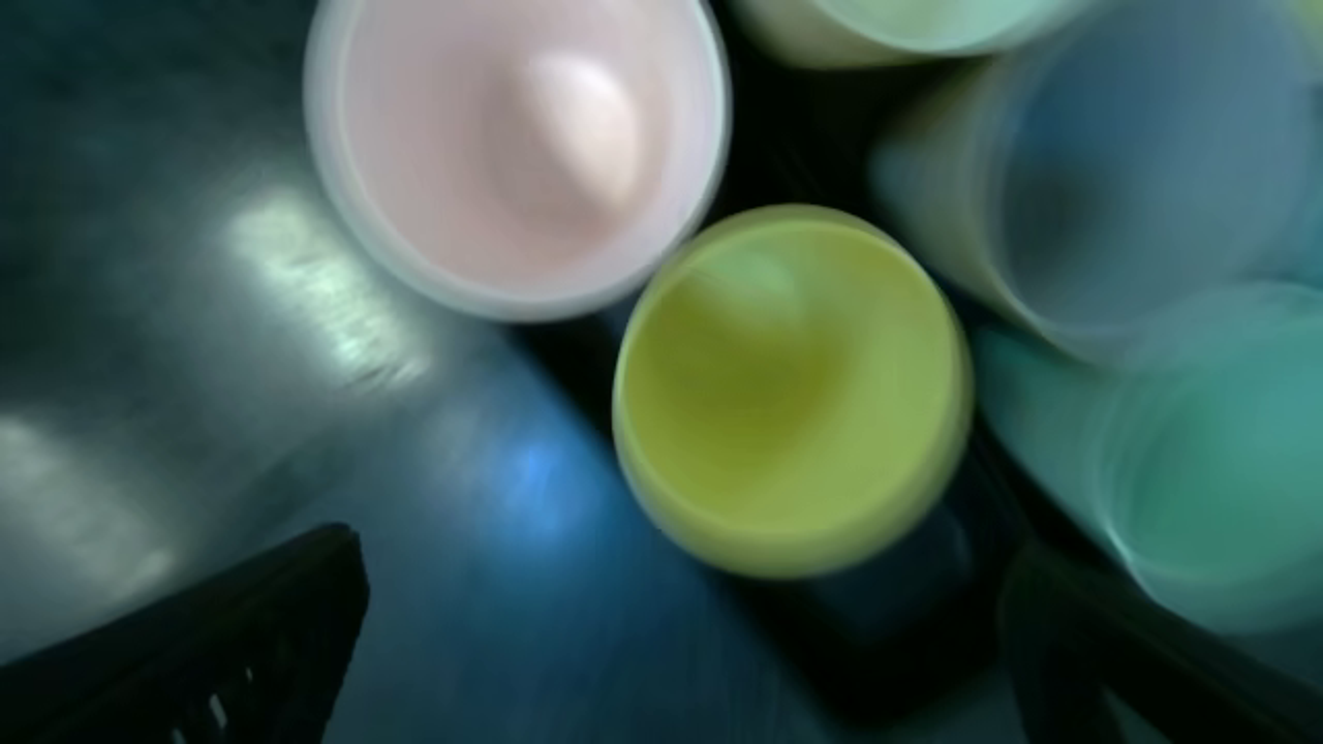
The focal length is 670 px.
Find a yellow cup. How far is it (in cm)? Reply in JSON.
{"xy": [792, 393], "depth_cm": 16.2}
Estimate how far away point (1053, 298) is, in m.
0.150
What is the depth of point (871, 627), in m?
0.254
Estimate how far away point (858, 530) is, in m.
0.151
